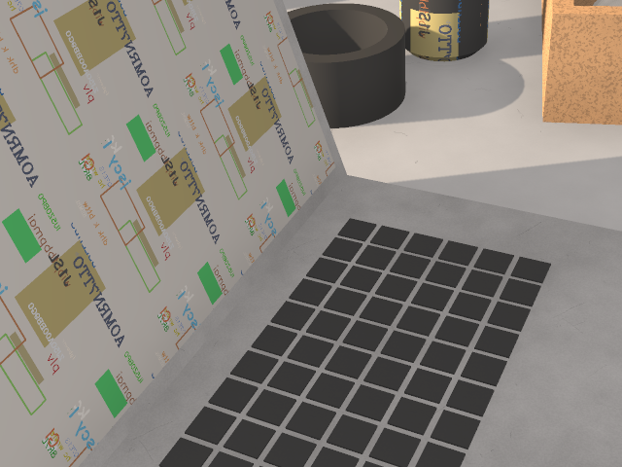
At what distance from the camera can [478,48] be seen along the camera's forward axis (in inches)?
26.78

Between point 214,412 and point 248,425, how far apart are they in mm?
17

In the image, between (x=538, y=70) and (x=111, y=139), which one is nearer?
(x=111, y=139)

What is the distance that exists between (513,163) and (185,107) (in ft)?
0.75

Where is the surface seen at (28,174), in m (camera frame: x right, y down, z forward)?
(-0.108, -0.022, 0.347)

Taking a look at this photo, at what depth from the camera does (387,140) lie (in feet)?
1.95

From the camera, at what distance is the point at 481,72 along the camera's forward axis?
26.15 inches

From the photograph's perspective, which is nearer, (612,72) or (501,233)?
(501,233)

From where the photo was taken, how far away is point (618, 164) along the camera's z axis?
21.72 inches

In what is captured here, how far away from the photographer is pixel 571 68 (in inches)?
22.61

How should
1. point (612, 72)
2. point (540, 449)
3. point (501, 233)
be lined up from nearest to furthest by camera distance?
point (540, 449) < point (501, 233) < point (612, 72)

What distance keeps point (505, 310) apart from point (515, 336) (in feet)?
0.06

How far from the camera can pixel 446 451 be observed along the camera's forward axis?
1.196 ft

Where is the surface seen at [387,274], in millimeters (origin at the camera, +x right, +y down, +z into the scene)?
(38, 21, 459)

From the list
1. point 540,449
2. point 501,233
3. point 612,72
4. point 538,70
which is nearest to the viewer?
point 540,449

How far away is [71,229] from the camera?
0.36 m

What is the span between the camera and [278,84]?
1.599 ft

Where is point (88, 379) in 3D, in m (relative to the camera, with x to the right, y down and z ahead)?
(-0.090, 0.059, 0.367)

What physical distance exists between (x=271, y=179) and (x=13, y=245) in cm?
16.8

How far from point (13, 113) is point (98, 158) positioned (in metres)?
0.04

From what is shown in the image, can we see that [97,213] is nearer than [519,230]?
Yes

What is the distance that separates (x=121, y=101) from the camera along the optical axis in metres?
0.39

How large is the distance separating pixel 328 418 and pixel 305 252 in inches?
4.69
